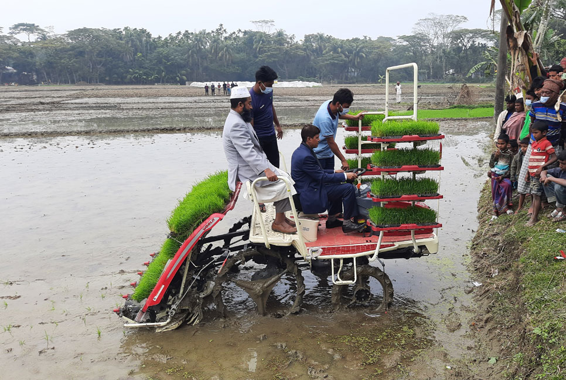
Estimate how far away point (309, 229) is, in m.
5.352
